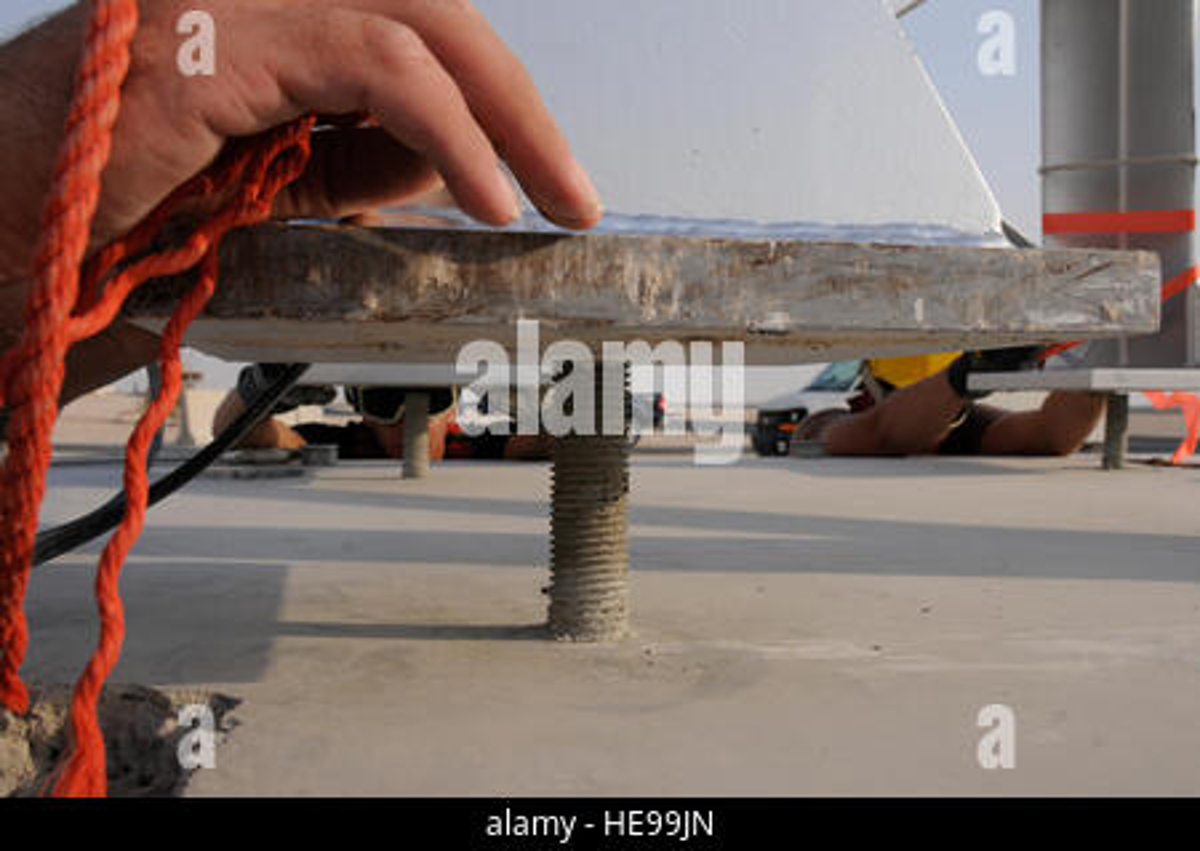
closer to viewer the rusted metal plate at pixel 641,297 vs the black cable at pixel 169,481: The rusted metal plate
